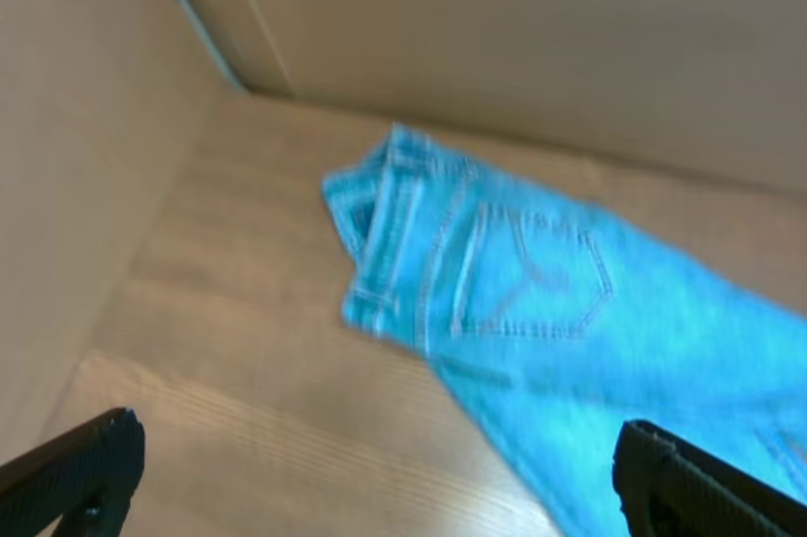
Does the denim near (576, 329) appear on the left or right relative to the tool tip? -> In the photo, the denim near (576, 329) is found to the right of the gripper.
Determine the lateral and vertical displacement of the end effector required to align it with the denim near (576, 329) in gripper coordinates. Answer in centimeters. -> The sideways and vertical offset from the gripper's axis to the denim near (576, 329) is 18.9 cm to the right and 20.0 cm down.
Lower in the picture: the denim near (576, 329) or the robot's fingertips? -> In the picture, the robot's fingertips appear lower than the denim near (576, 329).
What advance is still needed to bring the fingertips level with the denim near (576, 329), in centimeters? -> Moving straight along its axis, the tool tip reaches the level of the denim near (576, 329) after 33.6 cm.
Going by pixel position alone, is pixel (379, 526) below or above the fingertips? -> Pixel (379, 526) appears below the fingertips in the photo.
